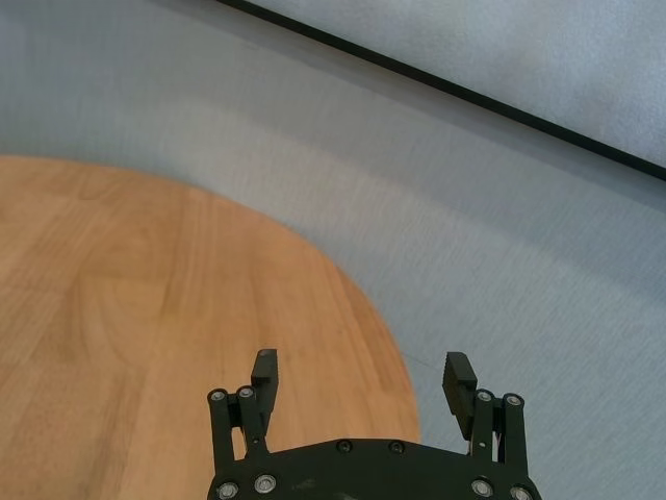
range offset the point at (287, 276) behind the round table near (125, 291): 4.2 inches
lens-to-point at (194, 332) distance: 13.8 inches
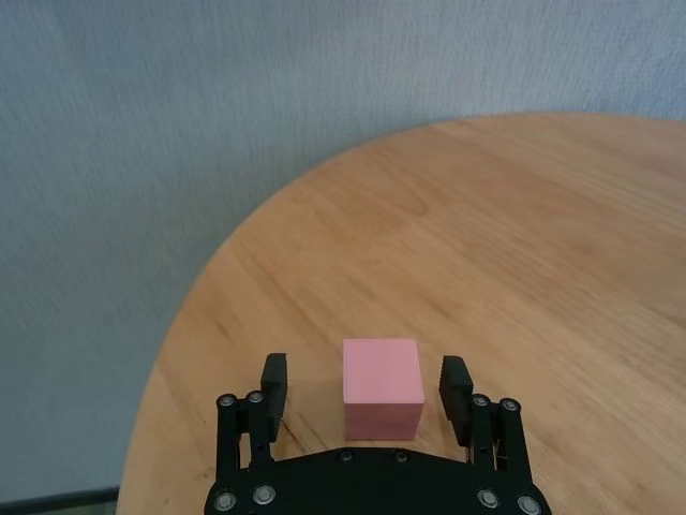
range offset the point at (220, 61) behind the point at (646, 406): 6.9 inches
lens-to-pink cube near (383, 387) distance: 6.3 inches
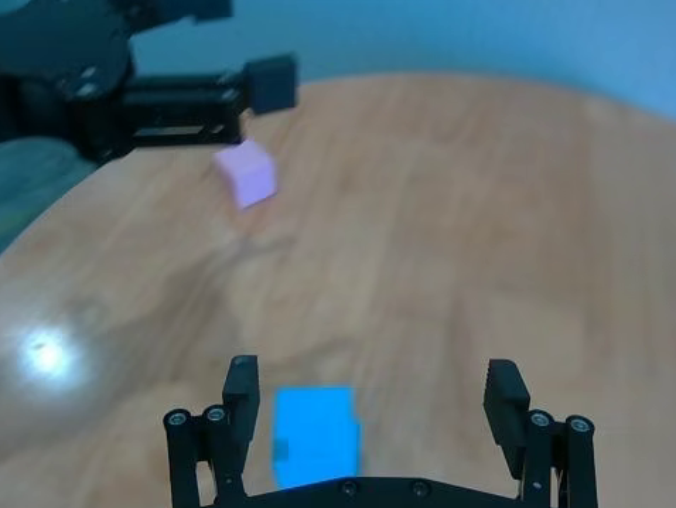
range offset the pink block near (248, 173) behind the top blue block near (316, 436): 5.9 inches
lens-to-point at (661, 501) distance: 10.0 inches
